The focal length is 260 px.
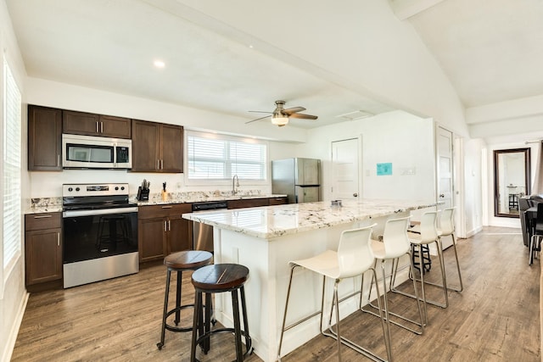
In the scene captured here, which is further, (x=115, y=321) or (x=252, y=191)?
(x=252, y=191)

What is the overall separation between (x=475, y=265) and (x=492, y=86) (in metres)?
3.13

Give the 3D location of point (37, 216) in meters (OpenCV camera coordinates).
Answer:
(-2.54, 0.39, 2.85)

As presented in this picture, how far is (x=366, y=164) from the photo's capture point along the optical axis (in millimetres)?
5156

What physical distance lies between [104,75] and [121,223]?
5.96 feet

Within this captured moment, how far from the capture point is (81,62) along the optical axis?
277 centimetres

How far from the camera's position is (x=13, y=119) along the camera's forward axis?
7.35ft

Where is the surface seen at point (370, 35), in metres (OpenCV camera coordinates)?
(1.11, -1.64, 2.95)

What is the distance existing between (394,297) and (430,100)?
3092 millimetres

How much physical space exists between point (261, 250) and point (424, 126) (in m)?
3.85

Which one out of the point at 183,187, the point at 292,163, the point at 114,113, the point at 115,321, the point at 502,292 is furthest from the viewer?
the point at 292,163

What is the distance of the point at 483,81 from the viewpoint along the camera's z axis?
4.52m

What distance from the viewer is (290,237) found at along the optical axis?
1913 millimetres

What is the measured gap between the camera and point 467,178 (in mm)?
5789

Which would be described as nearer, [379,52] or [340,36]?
[340,36]

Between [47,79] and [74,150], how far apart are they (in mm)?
885

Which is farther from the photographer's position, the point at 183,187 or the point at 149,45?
the point at 183,187

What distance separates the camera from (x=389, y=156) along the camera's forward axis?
189 inches

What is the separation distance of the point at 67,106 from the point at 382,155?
16.2 feet

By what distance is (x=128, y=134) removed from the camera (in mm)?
3746

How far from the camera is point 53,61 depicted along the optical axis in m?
2.75

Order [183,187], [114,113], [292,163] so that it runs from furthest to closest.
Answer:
1. [292,163]
2. [183,187]
3. [114,113]

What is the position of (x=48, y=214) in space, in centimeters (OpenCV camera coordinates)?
(-247, 38, 292)
